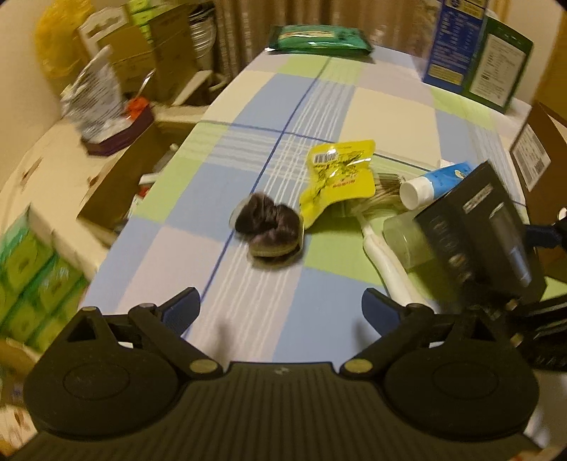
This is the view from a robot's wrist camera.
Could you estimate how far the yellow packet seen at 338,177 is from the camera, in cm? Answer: 23 centimetres
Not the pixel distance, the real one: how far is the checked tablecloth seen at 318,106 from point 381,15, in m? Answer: 1.20 metres
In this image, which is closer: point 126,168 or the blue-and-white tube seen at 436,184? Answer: The blue-and-white tube seen at 436,184
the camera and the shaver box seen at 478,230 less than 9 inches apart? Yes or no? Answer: Yes
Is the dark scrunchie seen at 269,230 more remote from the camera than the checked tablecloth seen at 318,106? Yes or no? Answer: No
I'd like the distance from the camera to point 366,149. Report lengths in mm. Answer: 253 millimetres
